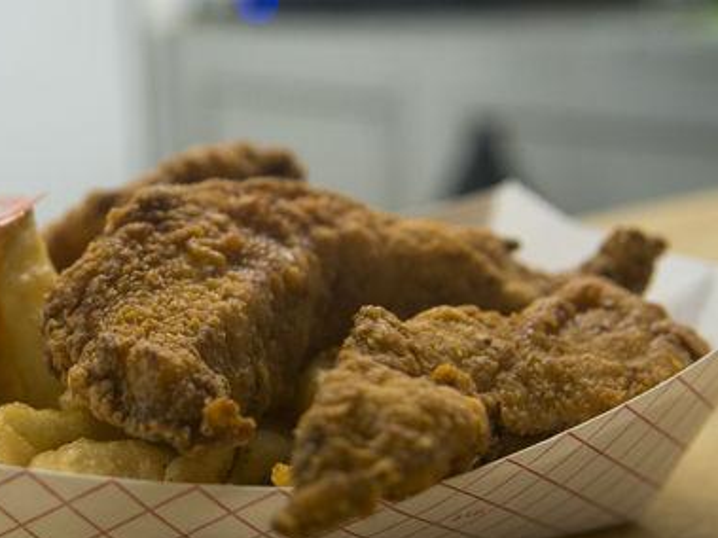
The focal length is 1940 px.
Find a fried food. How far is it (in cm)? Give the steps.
Pixel: (262, 298)
Edge pixels: (46, 338), (660, 241)
Apparent size = sqrt((660 - 46)**2 + (338 - 241)**2) = 622 px
Actual size ~ 11.7 cm
Depth = focal length * actual size / apparent size = 1940 * 11.7 / 622 = 36.5 cm
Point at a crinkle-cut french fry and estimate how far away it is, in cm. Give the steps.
Pixel: (27, 317)
Edge pixels: (27, 216), (31, 404)
Apparent size = sqrt((31 - 27)**2 + (404 - 216)**2) = 188 px
Actual size ~ 3.7 cm
Depth = focal length * actual size / apparent size = 1940 * 3.7 / 188 = 38.2 cm
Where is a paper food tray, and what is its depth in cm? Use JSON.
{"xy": [226, 533], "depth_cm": 33.5}
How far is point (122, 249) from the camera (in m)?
0.368
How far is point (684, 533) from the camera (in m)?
0.392
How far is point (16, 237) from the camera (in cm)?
38.2
